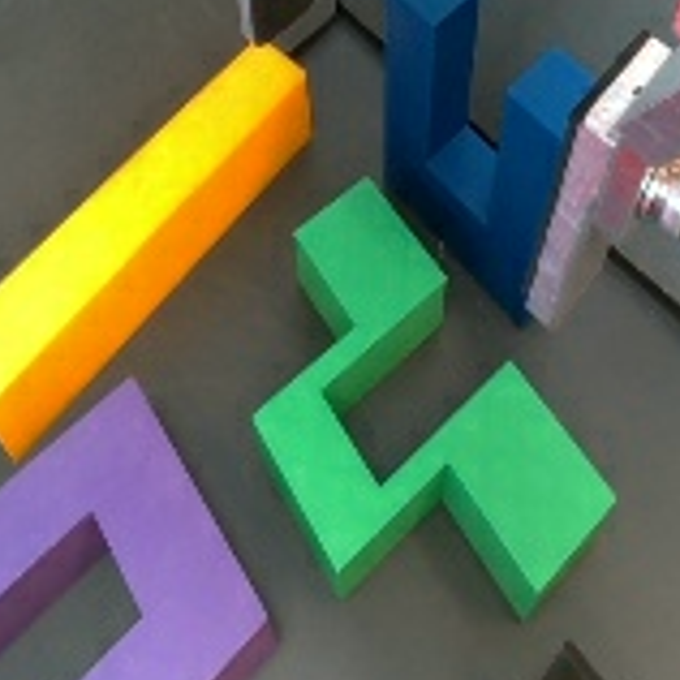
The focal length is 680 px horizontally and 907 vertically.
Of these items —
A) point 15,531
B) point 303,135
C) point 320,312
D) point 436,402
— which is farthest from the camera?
point 303,135

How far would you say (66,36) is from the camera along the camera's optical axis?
342 millimetres

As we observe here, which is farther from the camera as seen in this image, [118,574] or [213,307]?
[213,307]

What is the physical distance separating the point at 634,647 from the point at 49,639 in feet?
0.767

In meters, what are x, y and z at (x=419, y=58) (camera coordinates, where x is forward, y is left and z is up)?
(0.293, -0.036, 0.094)

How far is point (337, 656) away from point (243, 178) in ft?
0.596

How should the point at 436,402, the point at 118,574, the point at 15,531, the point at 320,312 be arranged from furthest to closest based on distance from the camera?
1. the point at 320,312
2. the point at 436,402
3. the point at 118,574
4. the point at 15,531

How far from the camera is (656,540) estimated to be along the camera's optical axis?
288 millimetres

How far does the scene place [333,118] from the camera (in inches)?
15.45

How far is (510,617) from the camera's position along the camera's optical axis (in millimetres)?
278

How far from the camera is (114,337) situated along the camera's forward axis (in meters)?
0.326

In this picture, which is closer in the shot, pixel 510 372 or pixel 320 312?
pixel 510 372

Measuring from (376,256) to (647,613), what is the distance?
0.527 ft

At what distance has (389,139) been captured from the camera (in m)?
0.345

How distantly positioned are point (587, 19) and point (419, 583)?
233mm

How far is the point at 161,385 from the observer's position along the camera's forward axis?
1.066 ft

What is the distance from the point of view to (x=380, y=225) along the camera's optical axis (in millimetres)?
320

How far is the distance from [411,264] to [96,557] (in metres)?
0.165

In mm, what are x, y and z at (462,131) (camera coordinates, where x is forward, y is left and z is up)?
(337, -63, 80)

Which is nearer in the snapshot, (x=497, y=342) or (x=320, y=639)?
(x=320, y=639)

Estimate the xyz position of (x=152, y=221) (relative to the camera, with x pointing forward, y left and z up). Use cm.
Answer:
(31.7, 8.8, 4.2)

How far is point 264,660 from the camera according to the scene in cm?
27.4

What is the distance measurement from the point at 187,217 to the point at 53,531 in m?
0.124
